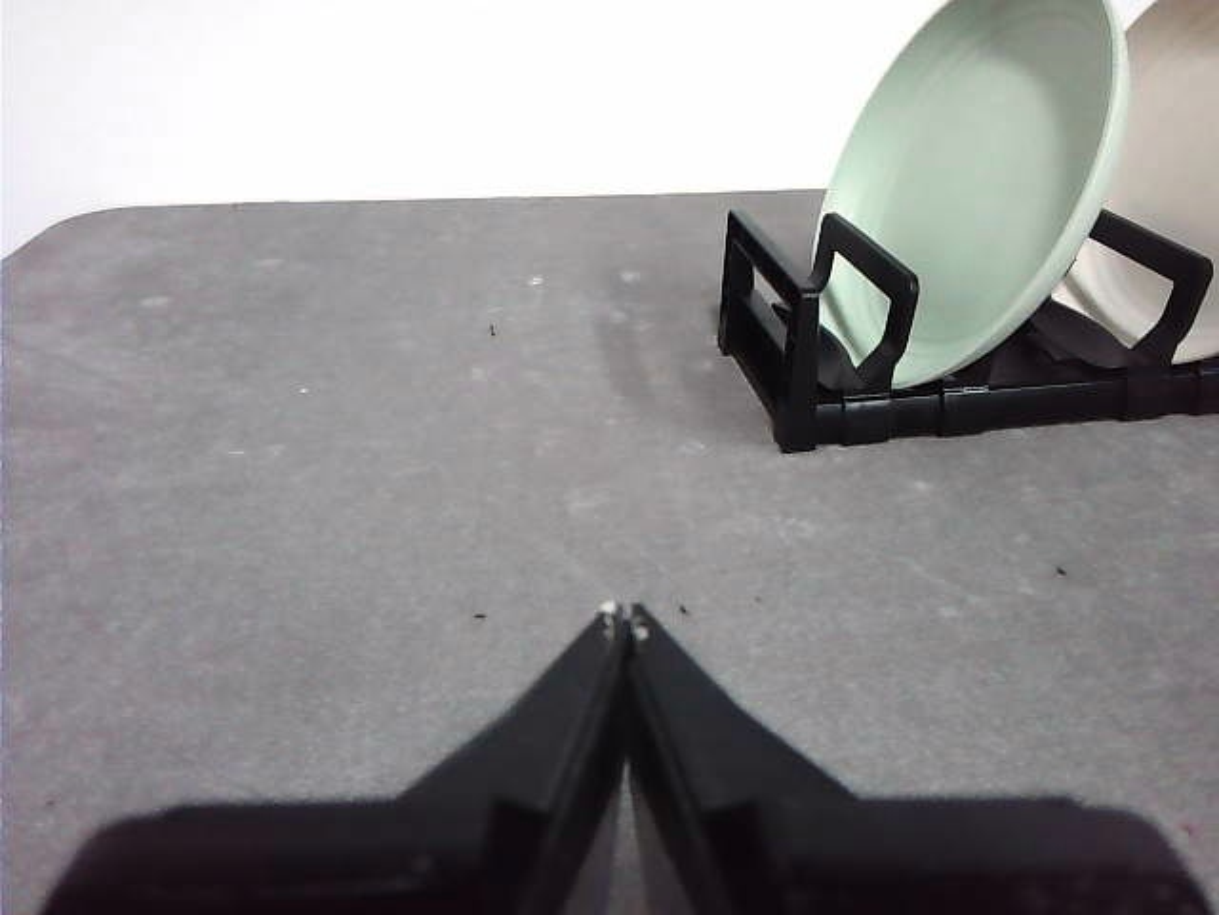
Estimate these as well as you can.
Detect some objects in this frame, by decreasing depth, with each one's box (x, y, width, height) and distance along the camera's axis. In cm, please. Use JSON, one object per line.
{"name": "black dish rack", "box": [718, 212, 501, 240], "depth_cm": 45.9}
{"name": "light green plate", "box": [821, 0, 308, 387], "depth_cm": 41.7}

